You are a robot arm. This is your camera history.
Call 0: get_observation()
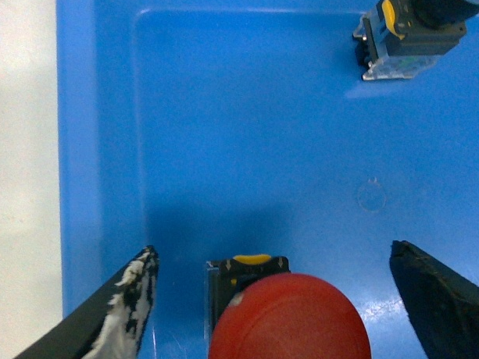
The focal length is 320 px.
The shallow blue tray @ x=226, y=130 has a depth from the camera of 151 millimetres.
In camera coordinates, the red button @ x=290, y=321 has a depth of 71 millimetres.
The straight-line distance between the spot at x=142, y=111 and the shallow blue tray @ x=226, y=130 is 39 millimetres.
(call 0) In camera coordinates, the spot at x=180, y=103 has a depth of 150 millimetres.
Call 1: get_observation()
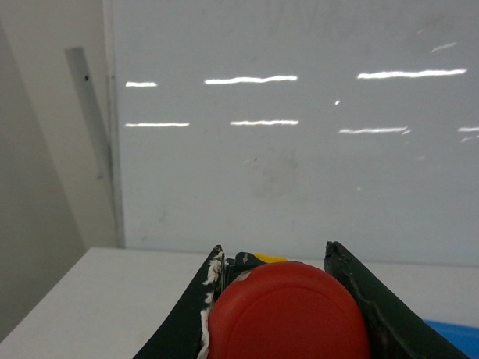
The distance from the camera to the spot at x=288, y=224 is 596 millimetres.
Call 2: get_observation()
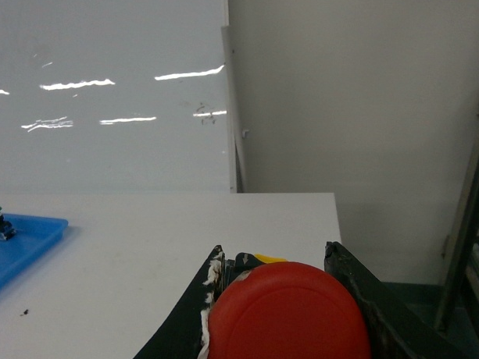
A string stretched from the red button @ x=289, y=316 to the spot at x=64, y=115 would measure 985 millimetres.
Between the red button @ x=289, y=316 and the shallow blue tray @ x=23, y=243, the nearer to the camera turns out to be the red button.
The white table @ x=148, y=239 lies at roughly 663 millimetres from the camera.
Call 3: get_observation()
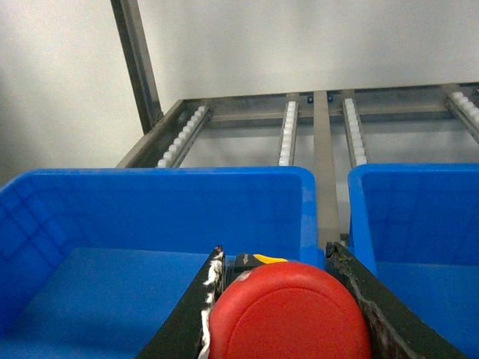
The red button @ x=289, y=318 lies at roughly 65 millimetres from the camera.
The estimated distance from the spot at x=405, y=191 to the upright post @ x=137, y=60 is 735 millimetres.
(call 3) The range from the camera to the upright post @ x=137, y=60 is 829 millimetres.
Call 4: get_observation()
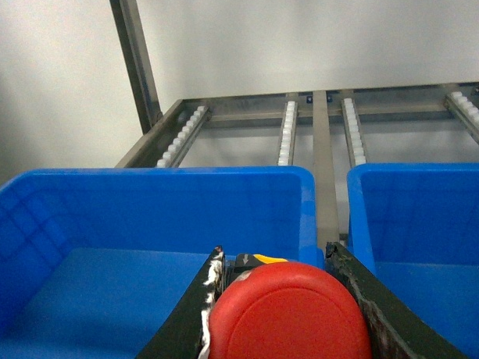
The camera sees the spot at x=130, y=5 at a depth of 784 millimetres.
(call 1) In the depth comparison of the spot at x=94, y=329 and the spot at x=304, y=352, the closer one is the spot at x=304, y=352.
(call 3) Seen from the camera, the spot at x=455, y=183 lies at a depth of 336 millimetres.
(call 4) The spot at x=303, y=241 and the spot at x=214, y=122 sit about 765 millimetres from each other.
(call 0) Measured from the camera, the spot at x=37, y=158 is 142 millimetres away.
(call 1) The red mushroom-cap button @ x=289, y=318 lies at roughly 65 millimetres from the camera.
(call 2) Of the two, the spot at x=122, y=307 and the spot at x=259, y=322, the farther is the spot at x=122, y=307.
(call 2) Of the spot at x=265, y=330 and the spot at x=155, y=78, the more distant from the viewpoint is the spot at x=155, y=78.
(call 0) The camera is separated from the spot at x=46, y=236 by 136 millimetres.
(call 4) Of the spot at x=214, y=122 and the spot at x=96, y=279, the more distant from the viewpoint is the spot at x=214, y=122.
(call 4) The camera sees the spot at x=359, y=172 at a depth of 346 millimetres.
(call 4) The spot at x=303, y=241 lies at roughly 280 millimetres from the camera.
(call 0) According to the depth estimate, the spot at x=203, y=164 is 143 millimetres from the camera.
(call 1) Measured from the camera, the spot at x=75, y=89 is 594 millimetres away.
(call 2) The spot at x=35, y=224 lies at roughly 733 millimetres from the camera.
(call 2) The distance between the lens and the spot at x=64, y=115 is 891 millimetres.
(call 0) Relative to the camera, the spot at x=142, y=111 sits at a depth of 141 millimetres.
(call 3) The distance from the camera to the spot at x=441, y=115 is 853 millimetres.
